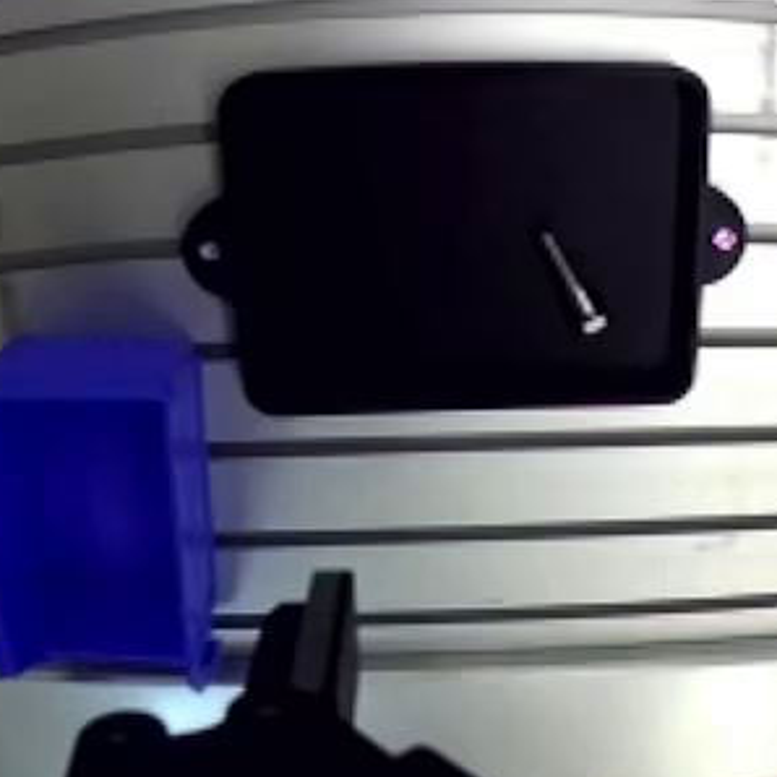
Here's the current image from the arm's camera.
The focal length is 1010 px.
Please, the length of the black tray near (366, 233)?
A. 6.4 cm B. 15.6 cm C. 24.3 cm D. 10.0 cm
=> C
